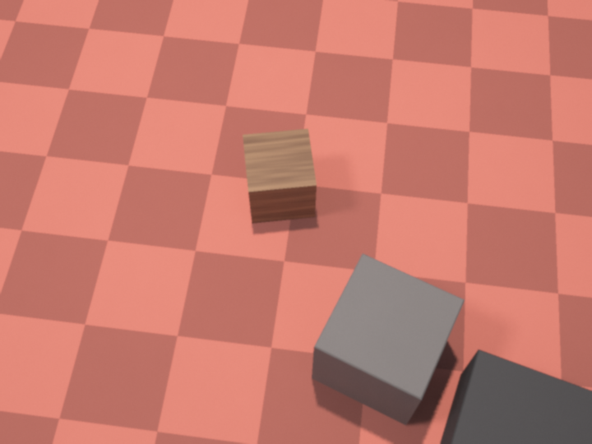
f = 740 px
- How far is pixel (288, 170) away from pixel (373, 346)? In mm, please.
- 94 mm
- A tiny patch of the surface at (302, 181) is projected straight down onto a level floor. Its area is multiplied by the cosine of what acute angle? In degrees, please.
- 0°
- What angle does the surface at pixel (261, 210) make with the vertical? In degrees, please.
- 0°
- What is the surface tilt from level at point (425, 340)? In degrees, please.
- 0°
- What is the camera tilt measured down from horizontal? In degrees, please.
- 63°
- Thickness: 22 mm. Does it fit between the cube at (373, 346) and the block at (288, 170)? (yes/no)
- yes
